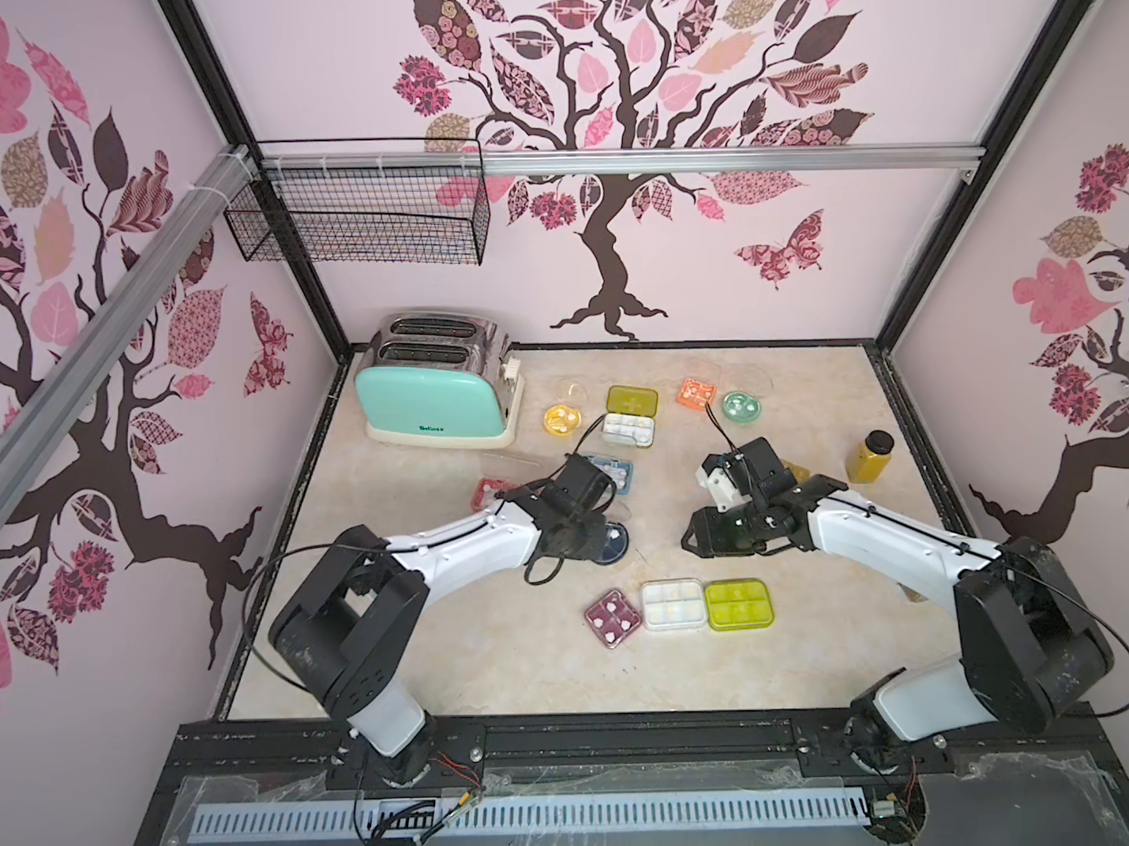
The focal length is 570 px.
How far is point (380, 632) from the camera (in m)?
0.442
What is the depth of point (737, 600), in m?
0.871
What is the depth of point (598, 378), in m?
1.178
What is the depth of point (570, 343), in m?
1.270
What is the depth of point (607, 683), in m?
0.812
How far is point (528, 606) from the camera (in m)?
0.892
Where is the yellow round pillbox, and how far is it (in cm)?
(562, 421), 109.6 cm
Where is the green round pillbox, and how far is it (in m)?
(739, 406), 1.127 m
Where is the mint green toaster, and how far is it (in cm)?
(439, 380), 97.8 cm
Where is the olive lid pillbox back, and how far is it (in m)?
(629, 418), 1.103 m
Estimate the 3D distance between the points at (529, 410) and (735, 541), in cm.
50.1
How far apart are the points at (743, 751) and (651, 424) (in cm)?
54.0
